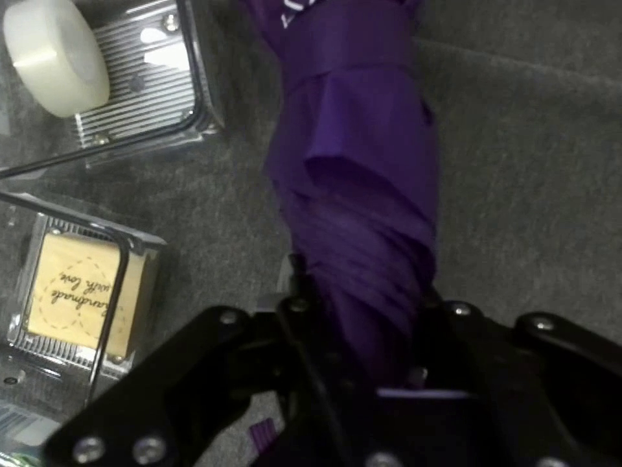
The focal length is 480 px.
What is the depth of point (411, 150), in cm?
13.0
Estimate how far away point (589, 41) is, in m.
0.219
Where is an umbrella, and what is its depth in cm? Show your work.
Position in the image: (351, 169)
Opposite edges: (277, 197), (437, 180)
Apparent span = sqrt((437 - 277)^2 + (197 - 180)^2) = 161 px
Real span ≈ 4.6 cm
Depth = focal length * real span / apparent span = 480 * 4.6 / 161 = 13.7 cm
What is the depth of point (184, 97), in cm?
25.1
